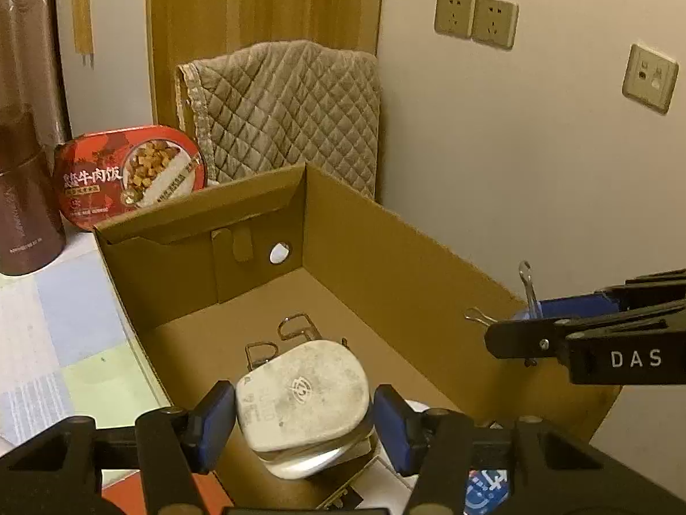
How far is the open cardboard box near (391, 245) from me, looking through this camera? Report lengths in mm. Around 349 mm
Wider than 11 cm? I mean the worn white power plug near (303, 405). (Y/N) N
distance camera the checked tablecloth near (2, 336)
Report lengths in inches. Around 15 in
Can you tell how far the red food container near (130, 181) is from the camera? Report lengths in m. Around 0.51 m
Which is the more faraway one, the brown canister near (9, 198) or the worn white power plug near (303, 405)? The brown canister
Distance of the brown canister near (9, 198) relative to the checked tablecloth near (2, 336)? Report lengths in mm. Around 158 mm
